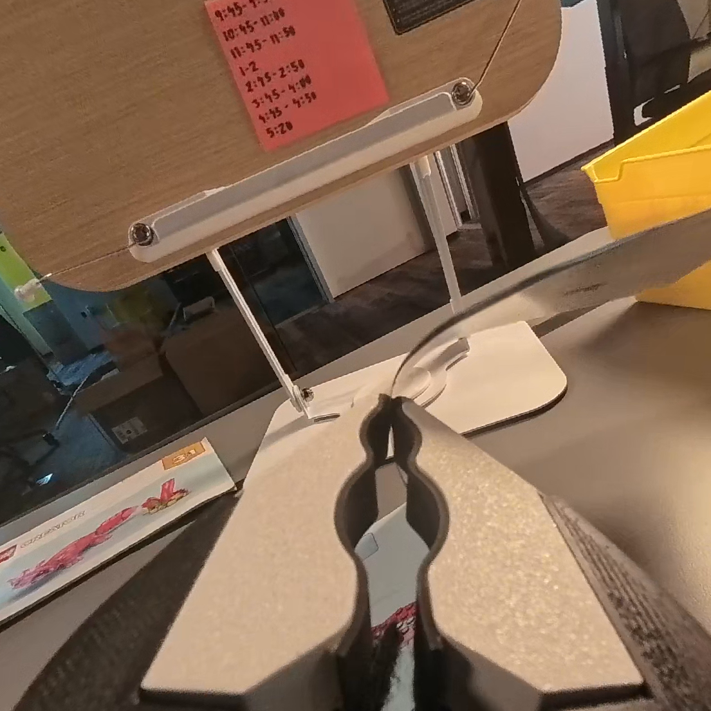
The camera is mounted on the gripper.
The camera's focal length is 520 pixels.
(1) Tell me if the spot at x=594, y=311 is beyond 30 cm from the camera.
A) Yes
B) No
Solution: A
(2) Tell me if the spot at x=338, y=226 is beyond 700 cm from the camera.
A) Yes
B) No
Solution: B
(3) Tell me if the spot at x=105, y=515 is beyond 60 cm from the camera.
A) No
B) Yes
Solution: A
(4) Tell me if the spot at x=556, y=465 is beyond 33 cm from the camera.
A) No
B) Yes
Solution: A
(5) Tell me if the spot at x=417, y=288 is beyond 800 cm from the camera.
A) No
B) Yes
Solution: A
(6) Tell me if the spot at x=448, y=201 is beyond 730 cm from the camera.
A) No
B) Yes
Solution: A
